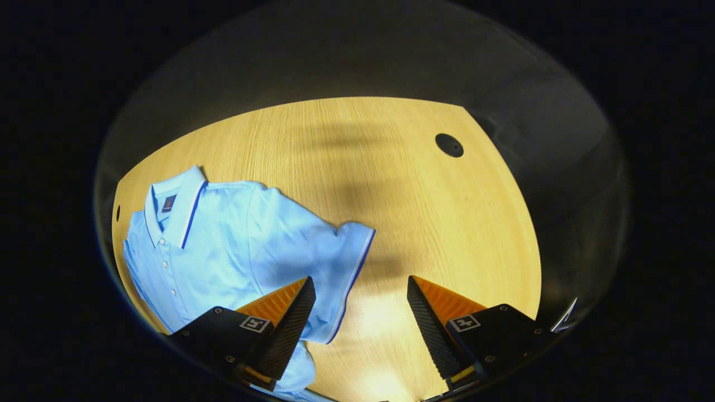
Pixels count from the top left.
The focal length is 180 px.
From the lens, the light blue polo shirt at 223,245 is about 14.8 centimetres away.
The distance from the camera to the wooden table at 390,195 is 18.7 centimetres.
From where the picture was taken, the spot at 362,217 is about 17.5 centimetres away.
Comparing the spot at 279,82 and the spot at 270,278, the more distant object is the spot at 279,82.
